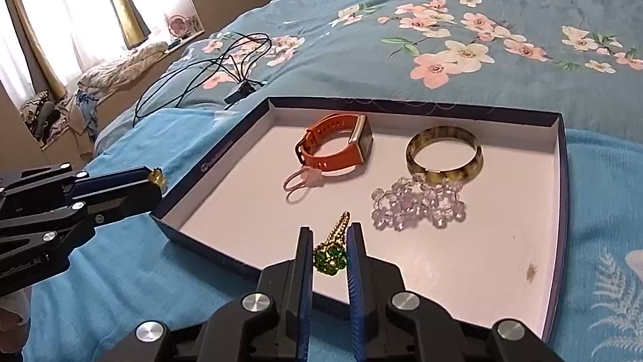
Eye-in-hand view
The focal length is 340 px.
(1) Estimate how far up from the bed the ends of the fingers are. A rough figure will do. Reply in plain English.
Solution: The fingertips are 8 cm off the bed.
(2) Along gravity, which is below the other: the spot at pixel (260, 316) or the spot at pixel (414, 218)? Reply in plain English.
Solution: Of the spot at pixel (260, 316) and the spot at pixel (414, 218), the spot at pixel (414, 218) is lower.
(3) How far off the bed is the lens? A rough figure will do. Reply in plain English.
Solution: The lens's height over the bed is 19 cm.
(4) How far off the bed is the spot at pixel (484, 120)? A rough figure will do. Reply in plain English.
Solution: The spot at pixel (484, 120) is 2 cm above the bed.
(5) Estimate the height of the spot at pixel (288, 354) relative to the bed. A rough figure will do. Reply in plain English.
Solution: The spot at pixel (288, 354) is 12 cm above the bed.
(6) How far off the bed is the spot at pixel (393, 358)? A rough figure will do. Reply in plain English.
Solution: Measured up from the bed, the spot at pixel (393, 358) is at 11 cm.
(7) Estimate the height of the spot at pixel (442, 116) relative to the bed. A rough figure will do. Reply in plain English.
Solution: Measured up from the bed, the spot at pixel (442, 116) is at 2 cm.
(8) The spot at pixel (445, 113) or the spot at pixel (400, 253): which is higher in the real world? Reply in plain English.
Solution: The one that's higher is the spot at pixel (445, 113).
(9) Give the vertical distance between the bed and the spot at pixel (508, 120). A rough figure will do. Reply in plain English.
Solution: Relative to the bed, the height of the spot at pixel (508, 120) is 2 cm.
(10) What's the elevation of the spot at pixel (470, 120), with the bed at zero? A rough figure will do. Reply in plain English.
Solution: Measured up from the bed, the spot at pixel (470, 120) is at 2 cm.
